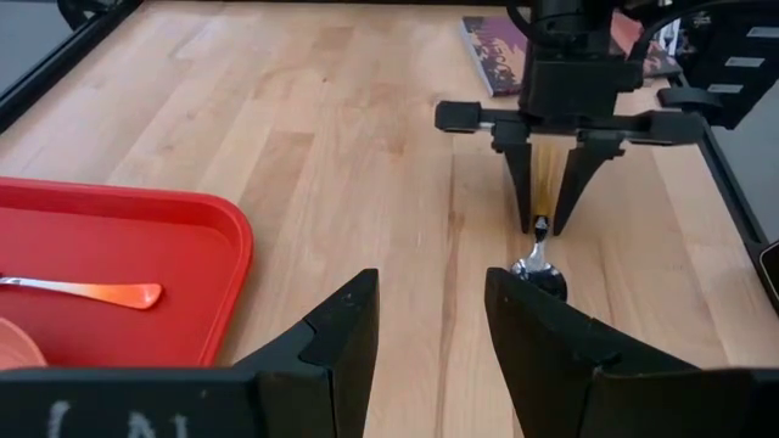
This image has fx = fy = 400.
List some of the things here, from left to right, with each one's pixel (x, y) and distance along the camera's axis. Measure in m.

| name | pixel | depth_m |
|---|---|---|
| orange handled utensil | [135, 296] | 0.305 |
| red plastic tray | [197, 247] | 0.333 |

